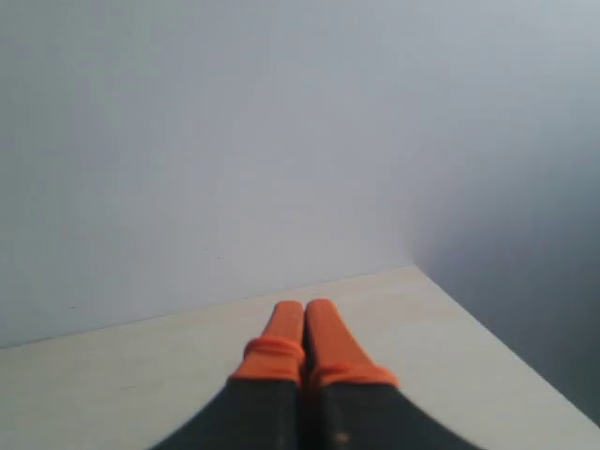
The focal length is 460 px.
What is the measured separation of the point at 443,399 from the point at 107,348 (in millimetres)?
442

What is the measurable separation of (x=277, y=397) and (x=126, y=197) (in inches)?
23.46

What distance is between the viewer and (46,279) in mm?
636

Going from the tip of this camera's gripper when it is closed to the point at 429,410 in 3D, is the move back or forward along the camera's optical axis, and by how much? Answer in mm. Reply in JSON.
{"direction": "forward", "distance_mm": 394}

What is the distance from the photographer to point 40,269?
62.9 centimetres

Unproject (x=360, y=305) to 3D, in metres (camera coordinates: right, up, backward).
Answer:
(0.095, -0.151, -0.705)

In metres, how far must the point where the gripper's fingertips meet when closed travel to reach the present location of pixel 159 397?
0.501

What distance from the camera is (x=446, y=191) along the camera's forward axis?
2.524ft

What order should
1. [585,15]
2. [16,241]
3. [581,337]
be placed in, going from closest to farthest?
[16,241] → [585,15] → [581,337]

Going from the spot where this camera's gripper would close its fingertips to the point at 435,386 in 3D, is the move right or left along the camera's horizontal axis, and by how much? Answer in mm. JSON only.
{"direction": "right", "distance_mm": 160}

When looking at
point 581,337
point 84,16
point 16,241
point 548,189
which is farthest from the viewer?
point 581,337

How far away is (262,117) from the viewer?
632mm

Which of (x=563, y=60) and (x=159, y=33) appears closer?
(x=159, y=33)

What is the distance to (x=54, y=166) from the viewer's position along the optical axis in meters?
0.583

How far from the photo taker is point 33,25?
518mm

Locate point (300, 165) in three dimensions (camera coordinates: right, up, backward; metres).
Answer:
(0.004, 0.060, -0.676)

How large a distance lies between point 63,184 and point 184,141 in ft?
0.527

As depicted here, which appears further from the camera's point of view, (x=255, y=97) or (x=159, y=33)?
(x=255, y=97)

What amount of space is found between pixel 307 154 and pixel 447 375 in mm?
345

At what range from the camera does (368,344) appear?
62.0 centimetres

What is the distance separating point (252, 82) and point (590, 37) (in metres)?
0.543

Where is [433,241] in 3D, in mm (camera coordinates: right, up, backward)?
(235, -61, -802)

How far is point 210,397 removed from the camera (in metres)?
0.547

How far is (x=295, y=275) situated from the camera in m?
0.747

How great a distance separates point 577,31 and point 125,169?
0.704m

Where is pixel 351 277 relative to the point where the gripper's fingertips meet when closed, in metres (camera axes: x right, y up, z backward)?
(0.088, -0.086, -0.660)

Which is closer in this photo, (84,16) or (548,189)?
(84,16)
